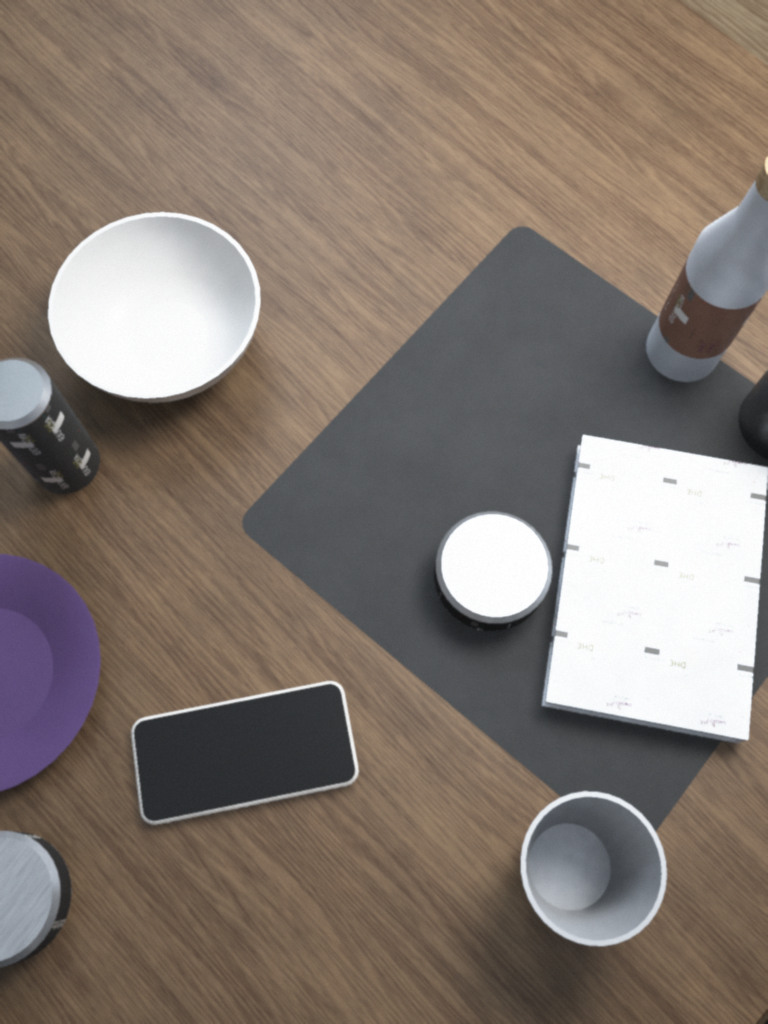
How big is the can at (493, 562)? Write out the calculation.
Actual size ≈ 8.7 cm
Edge pixels: (493, 512), (493, 630)
Apparent size = 630 - 512 = 118 px
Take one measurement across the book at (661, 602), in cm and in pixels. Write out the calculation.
Actual size ≈ 20.9 cm
Edge pixels: (644, 724), (682, 453)
Apparent size = √((682 - 644)² + (724 - 453)²) = 274 px
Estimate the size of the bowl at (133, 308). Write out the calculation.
Actual size ≈ 16.0 cm
Edge pixels: (49, 308), (258, 308)
Apparent size = 258 - 49 = 209 px
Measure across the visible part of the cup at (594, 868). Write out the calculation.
Actual size ≈ 8.9 cm
Edge pixels: (594, 792), (594, 945)
Apparent size = 945 - 792 = 153 px
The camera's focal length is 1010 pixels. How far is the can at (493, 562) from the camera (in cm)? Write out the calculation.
Distance = focal length · actual size / apparent size = 1010 · 8.7 / 118 = 74.5 cm
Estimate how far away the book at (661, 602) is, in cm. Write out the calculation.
Distance = focal length · actual size / apparent size = 1010 · 20.9 / 274 = 77.0 cm
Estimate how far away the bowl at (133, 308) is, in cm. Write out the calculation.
Distance = focal length · actual size / apparent size = 1010 · 16.0 / 209 = 77.3 cm
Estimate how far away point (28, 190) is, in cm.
88.4
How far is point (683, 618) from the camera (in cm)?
73.9
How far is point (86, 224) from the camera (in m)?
0.87
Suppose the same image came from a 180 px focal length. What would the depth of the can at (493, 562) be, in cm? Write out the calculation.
Distance = focal length · actual size / apparent size = 180 · 8.7 / 118 = 13.3 cm
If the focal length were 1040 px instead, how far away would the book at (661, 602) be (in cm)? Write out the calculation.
Distance = focal length · actual size / apparent size = 1040 · 20.9 / 274 = 79.3 cm
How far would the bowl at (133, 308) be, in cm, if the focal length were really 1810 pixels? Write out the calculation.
Distance = focal length · actual size / apparent size = 1810 · 16.0 / 209 = 138.6 cm
